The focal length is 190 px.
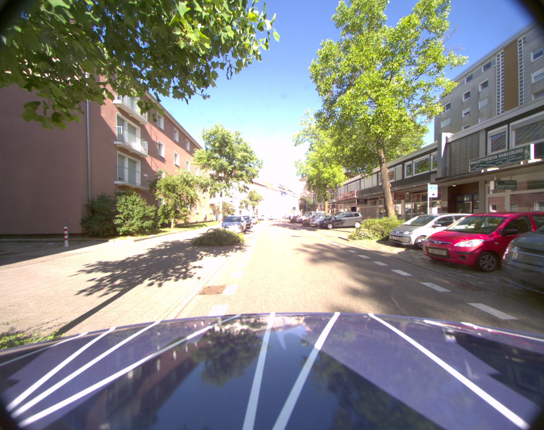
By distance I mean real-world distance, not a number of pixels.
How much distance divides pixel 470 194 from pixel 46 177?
89.1 ft

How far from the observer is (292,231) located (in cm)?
1797

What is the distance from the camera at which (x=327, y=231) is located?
58.6 ft

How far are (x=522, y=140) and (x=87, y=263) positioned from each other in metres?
21.6

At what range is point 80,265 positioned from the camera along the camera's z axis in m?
6.30

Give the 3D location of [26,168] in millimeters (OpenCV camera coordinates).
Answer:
(-13806, -2725, 10694)

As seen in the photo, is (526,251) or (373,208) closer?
(526,251)

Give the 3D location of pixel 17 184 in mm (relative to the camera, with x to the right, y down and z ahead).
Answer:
(-14285, -1849, 10681)

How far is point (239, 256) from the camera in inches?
312

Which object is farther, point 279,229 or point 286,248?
point 279,229

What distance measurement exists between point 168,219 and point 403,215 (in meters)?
23.2

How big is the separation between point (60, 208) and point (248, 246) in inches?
428

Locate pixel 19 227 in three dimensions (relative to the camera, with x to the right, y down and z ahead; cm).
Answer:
(-1423, 57, 1071)

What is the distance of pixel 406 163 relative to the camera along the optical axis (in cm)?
1933

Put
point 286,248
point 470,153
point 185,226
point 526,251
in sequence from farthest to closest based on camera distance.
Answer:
point 185,226
point 470,153
point 286,248
point 526,251

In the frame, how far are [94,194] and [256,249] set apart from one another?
10.9 m

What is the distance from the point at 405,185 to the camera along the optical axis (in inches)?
766

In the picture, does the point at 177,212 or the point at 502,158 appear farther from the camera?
the point at 177,212

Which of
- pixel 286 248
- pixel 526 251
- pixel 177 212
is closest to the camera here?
pixel 526 251

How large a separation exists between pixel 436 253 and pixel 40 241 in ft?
61.6

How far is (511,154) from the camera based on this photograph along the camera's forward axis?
9400 millimetres

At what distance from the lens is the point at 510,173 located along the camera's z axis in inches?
376

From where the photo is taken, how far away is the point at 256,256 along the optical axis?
25.7ft
